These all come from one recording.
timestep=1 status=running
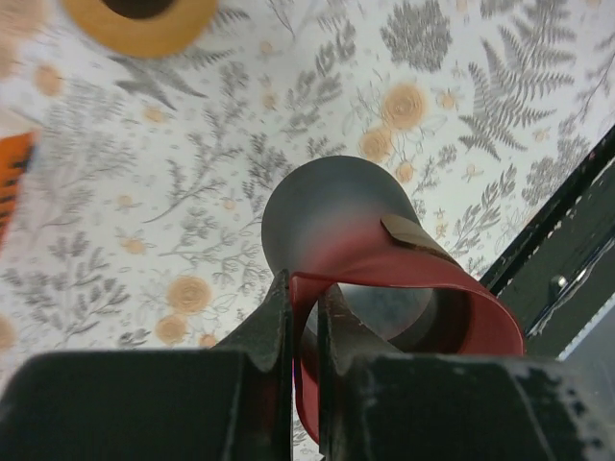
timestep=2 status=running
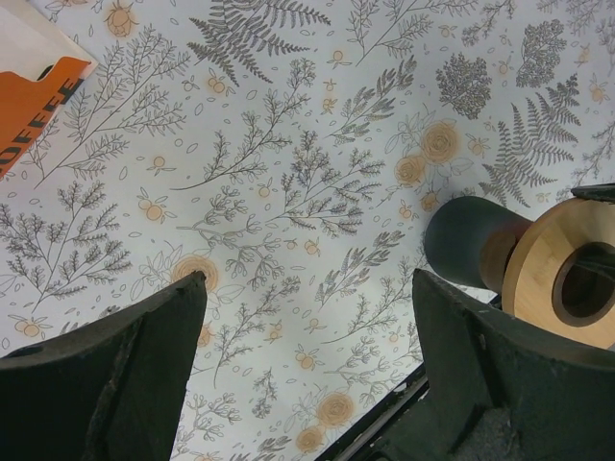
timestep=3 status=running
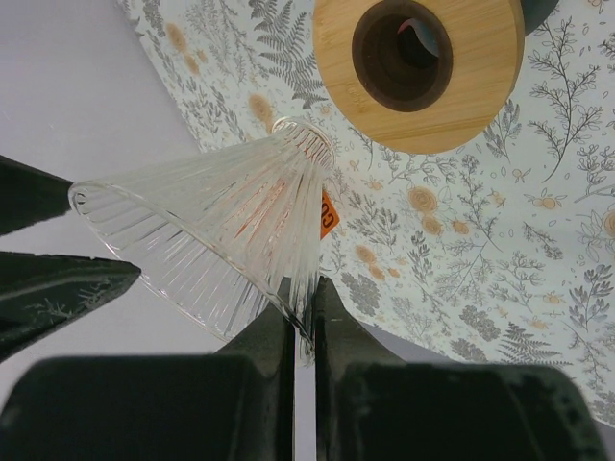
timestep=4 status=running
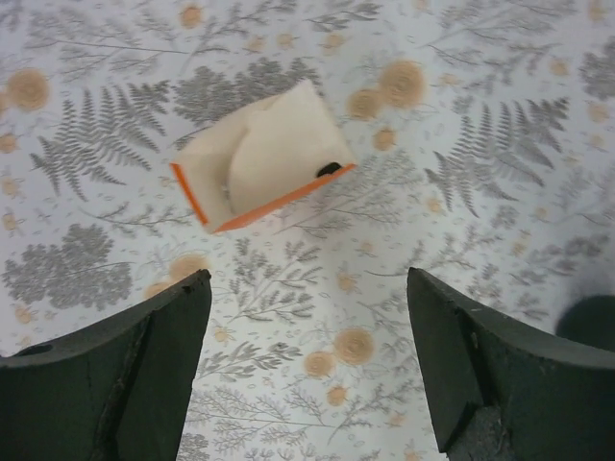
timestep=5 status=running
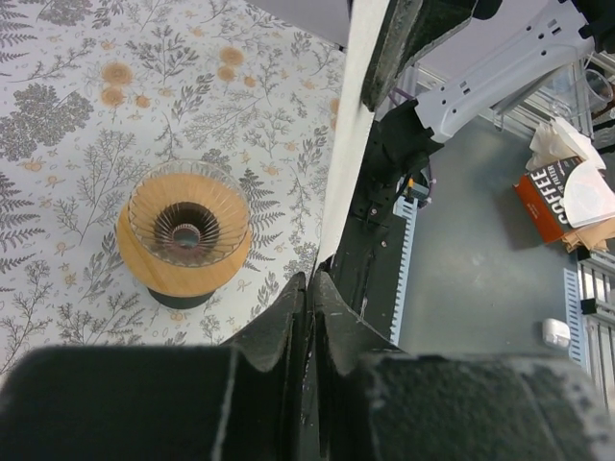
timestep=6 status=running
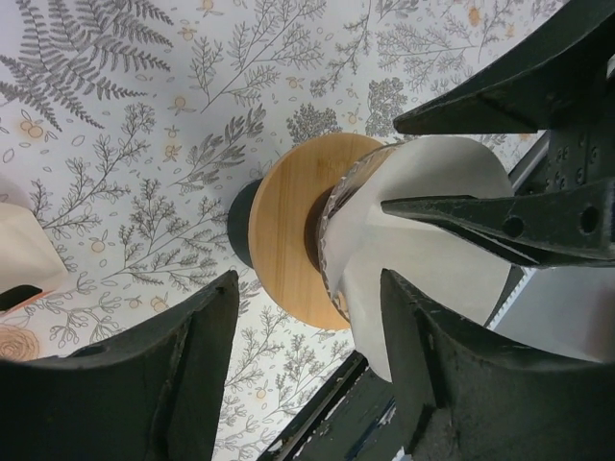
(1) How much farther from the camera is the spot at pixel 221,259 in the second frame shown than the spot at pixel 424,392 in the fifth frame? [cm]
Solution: 30.3 cm.
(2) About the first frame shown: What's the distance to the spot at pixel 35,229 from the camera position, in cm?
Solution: 32.3 cm.
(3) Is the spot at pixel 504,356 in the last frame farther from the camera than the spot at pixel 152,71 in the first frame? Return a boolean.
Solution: False
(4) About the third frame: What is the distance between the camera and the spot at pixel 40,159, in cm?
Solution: 57.0 cm.
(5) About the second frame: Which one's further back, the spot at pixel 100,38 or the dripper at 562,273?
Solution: The spot at pixel 100,38.
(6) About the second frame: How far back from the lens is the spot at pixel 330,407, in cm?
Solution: 38.9 cm.
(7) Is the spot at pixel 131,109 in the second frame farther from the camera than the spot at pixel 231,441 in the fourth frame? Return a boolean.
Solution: False
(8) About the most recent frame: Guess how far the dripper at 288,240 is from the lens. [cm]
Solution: 21.4 cm.
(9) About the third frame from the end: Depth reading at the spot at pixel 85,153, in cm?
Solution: 37.0 cm.
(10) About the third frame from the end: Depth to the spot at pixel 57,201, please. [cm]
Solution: 37.4 cm.
